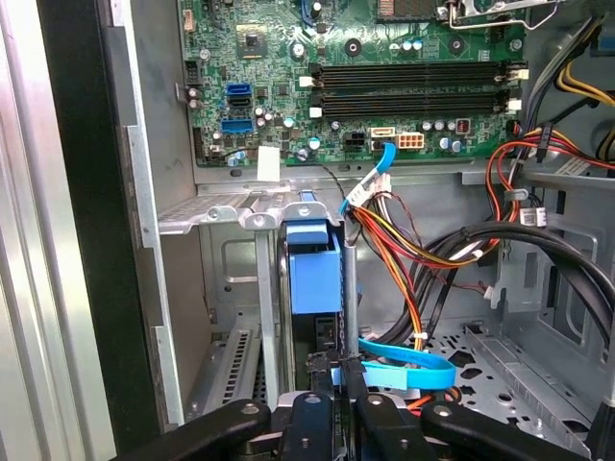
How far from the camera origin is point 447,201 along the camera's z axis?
0.314m

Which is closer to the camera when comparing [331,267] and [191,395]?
[331,267]

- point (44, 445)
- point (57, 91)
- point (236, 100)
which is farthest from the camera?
point (44, 445)

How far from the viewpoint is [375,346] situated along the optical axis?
21.6 cm

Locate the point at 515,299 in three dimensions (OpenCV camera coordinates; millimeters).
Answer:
(152, 47, 275)

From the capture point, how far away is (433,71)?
277 millimetres

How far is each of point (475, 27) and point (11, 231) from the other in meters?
0.394

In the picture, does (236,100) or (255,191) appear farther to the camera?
(255,191)

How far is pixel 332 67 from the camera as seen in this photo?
0.893ft

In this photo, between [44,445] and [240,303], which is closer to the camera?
[240,303]

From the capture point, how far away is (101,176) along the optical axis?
133mm

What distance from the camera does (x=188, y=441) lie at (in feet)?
0.299

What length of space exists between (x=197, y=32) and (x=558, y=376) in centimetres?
35.0

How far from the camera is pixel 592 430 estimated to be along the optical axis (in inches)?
7.89

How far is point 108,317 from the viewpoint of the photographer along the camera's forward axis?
144mm

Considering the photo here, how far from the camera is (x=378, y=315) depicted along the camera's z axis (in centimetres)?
33.5

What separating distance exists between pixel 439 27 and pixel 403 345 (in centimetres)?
23.2

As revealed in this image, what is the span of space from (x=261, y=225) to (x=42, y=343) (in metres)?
0.295

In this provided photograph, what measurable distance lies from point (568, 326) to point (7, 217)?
1.545 ft

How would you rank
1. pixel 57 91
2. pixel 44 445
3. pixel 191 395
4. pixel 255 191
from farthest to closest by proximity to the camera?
1. pixel 44 445
2. pixel 255 191
3. pixel 191 395
4. pixel 57 91

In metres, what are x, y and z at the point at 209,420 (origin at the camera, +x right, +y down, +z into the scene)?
(-0.026, 0.049, 0.101)

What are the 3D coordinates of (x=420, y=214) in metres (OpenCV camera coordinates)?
(0.094, -0.017, 0.315)

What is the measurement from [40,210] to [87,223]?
0.221 metres
